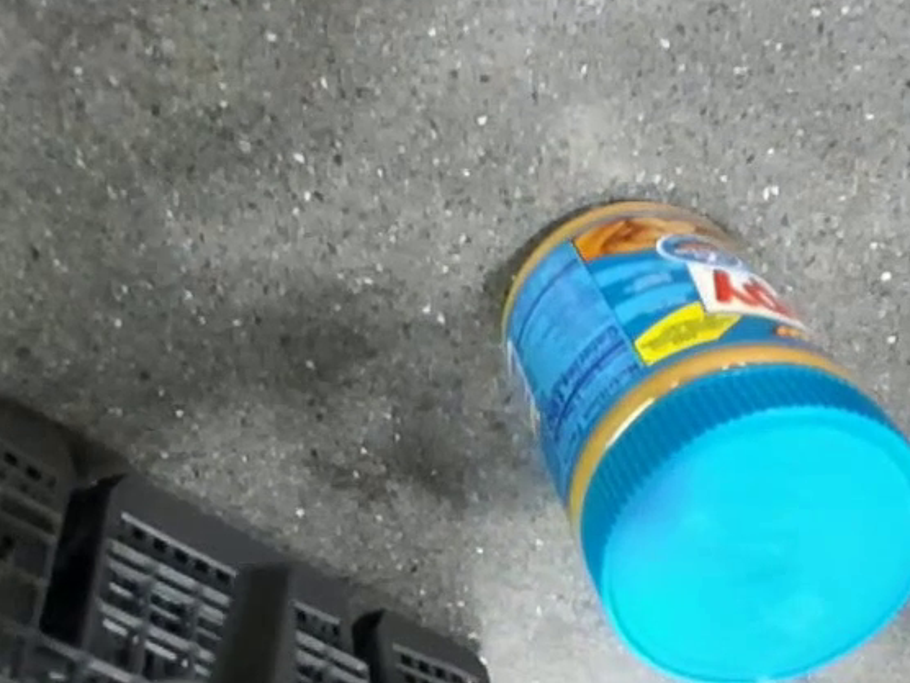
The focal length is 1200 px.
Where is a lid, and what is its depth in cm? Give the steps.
Position in the image: (761, 508)
Edge pixels: (620, 633), (886, 420)
Span in the image = √((886 − 620)² + (633 − 420)²) = 341 px
Physical span ≈ 6.9 cm
Depth = focal length × physical span / span in the image = 1200 × 6.9 / 341 = 24.3 cm
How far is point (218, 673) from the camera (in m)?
0.128
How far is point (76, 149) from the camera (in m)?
0.316
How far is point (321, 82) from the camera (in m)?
0.314
